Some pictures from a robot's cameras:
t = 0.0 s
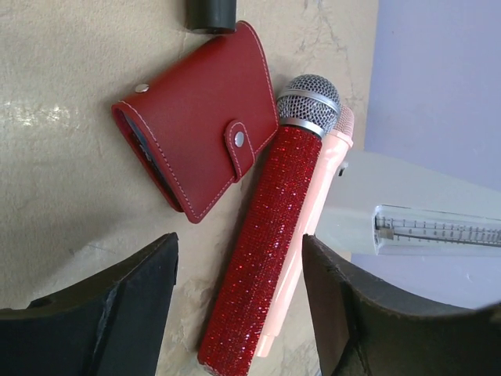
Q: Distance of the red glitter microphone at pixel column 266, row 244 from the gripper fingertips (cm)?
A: 7.1
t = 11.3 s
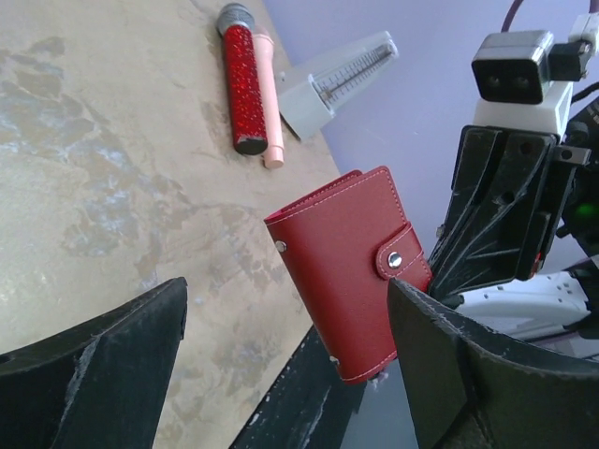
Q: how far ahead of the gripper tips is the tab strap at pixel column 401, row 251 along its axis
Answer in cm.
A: 5.1
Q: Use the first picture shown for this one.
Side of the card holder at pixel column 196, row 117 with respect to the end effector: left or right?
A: left
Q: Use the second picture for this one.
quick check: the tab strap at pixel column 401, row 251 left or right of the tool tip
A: right
